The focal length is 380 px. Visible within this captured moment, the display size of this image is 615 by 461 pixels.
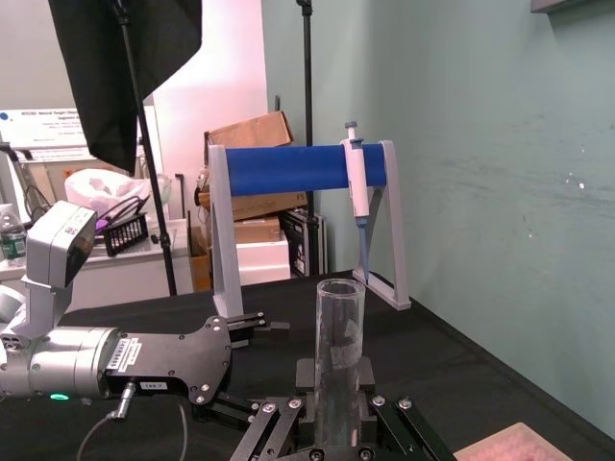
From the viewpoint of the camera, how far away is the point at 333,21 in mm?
1463

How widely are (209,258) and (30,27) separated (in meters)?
1.723

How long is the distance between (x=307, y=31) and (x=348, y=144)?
0.600 metres

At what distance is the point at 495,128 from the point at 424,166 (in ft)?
0.869

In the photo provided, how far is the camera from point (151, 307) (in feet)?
2.145

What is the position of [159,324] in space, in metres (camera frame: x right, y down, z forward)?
(-0.243, 0.140, 0.602)

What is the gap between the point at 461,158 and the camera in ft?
2.984

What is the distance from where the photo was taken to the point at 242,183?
0.540 meters

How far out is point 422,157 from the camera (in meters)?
1.052

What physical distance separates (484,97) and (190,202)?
215.0 centimetres

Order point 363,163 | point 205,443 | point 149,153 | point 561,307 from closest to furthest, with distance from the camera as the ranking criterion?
1. point 205,443
2. point 363,163
3. point 561,307
4. point 149,153

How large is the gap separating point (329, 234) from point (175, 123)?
54.69 inches

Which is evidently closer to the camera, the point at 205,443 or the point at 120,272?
the point at 205,443

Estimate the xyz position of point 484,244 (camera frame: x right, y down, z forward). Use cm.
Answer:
(40.2, 1.8, 87.4)

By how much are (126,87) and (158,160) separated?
1.526 m

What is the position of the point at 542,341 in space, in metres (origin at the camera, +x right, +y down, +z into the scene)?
(0.468, 0.212, 0.759)

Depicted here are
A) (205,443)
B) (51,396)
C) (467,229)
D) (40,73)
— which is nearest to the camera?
(51,396)

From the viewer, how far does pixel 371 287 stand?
719 mm

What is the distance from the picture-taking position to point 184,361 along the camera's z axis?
1.026ft

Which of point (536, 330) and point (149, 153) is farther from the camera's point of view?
point (149, 153)

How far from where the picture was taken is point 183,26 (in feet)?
3.532

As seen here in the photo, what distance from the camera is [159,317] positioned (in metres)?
0.622

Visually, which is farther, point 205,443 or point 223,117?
point 223,117
